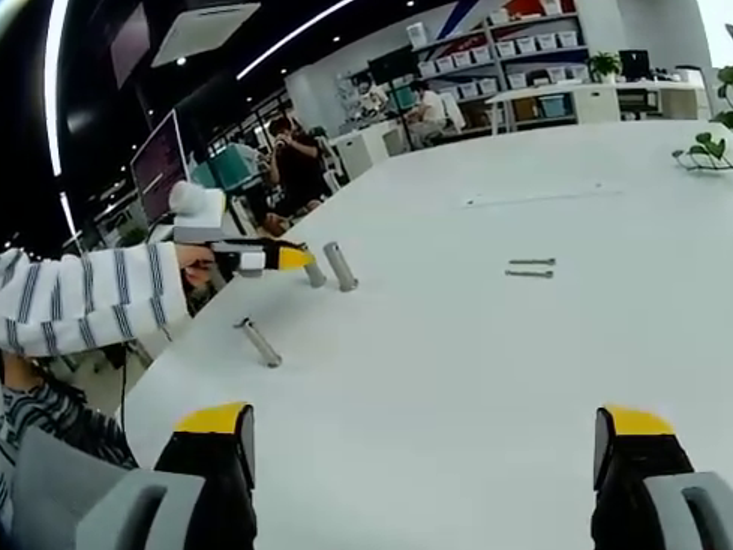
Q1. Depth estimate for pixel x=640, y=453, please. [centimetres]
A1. That's 6.7 cm.

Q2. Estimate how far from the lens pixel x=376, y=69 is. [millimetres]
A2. The depth is 3315 mm.

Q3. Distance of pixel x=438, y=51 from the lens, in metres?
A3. 4.193 m or so.

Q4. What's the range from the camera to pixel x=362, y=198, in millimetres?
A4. Maybe 783 mm.

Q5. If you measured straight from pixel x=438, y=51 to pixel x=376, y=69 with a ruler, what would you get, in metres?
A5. My estimate is 1.780 m.

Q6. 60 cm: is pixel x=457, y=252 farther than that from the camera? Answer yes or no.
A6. no

